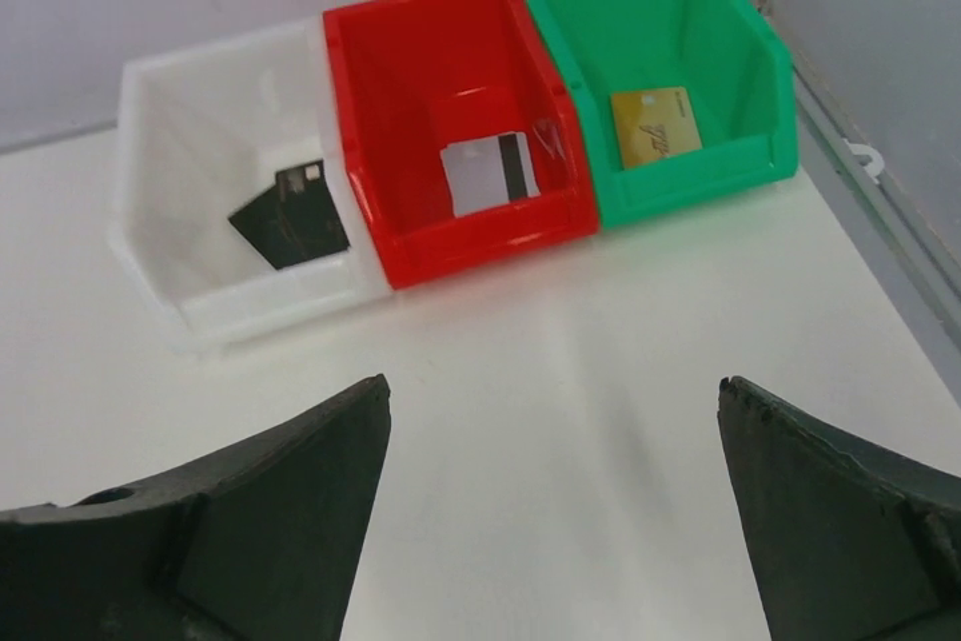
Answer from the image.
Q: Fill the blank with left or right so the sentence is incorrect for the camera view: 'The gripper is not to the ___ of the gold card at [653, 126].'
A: left
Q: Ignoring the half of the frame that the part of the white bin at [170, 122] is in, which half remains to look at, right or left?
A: right
